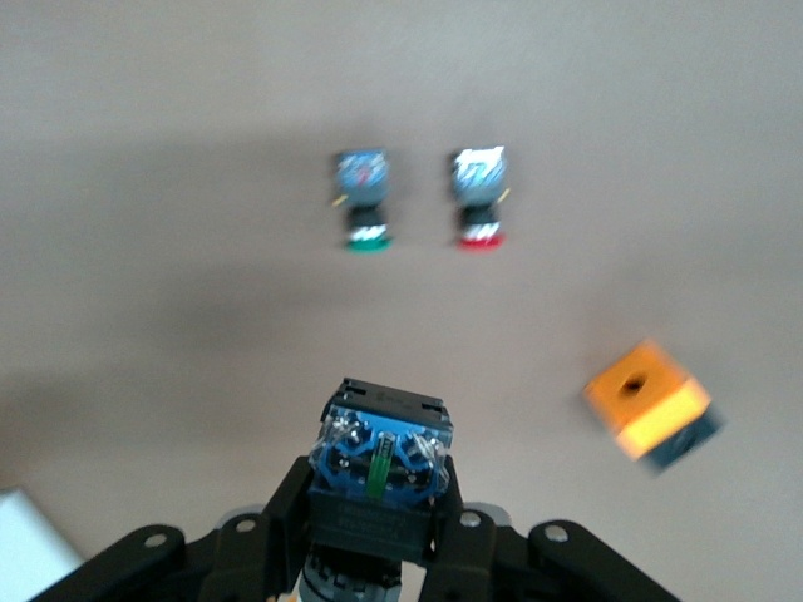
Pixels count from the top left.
4 centimeters wide hole, the orange block at 646,406 pass or not
=> no
distance from camera to the orange block at 646,406?
=> around 40.9 centimeters
